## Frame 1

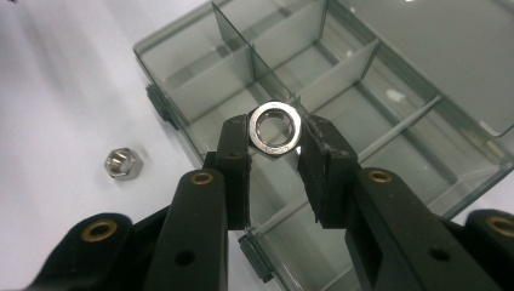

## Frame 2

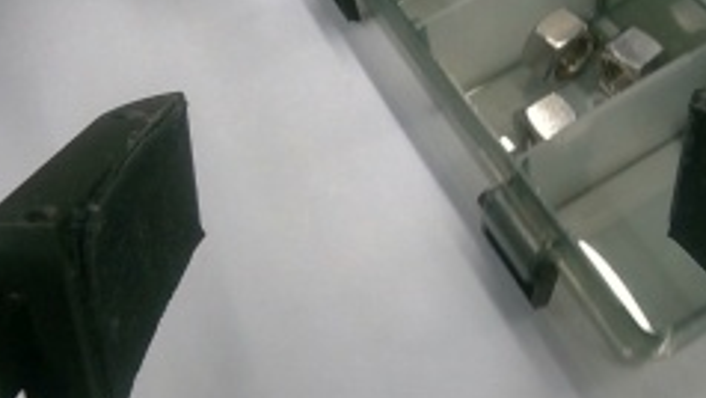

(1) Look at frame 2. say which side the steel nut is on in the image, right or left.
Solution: Right
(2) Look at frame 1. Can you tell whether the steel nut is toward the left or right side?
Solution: Left
